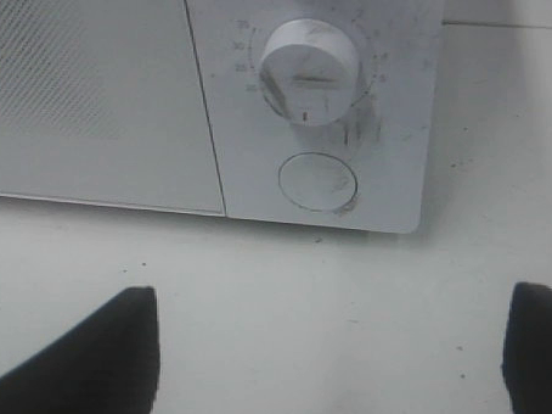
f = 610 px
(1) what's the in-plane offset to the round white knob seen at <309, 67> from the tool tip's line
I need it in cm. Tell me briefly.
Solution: 0.6 cm to the left and 3.0 cm up, roughly.
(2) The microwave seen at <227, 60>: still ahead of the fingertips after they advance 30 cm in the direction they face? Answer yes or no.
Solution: No
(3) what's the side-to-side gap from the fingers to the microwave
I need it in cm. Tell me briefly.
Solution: Best guess: 3.7 cm to the left.
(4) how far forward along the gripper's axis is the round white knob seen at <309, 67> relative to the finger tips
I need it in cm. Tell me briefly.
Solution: The round white knob seen at <309, 67>: 11.1 cm.
